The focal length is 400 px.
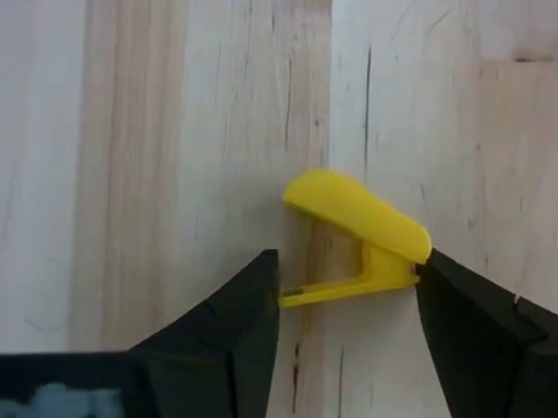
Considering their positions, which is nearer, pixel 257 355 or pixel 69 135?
pixel 257 355

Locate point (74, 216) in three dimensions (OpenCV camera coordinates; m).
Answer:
(-0.056, 0.002, 0.116)

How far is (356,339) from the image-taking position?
0.353 feet

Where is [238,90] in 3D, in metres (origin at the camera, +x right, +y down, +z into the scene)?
(-0.011, -0.034, 0.117)

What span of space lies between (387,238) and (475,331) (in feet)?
0.10

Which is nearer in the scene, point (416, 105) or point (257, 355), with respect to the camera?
point (257, 355)

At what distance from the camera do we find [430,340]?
0.304 feet

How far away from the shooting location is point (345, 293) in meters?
0.10

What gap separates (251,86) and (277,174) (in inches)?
1.07

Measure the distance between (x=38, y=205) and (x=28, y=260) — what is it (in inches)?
0.60

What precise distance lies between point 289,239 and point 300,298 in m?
0.02

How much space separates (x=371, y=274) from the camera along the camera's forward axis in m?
0.10

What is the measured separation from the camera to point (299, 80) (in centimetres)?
11.6

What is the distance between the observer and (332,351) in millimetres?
108

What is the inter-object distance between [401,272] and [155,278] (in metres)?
0.07

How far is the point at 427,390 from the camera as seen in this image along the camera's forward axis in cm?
10.5

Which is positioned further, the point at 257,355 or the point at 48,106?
the point at 48,106

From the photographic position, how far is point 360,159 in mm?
112

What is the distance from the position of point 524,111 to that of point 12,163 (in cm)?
14.9

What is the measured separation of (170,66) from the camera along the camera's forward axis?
0.12 metres

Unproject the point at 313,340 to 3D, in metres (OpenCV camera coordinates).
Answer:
(0.009, 0.036, 0.108)
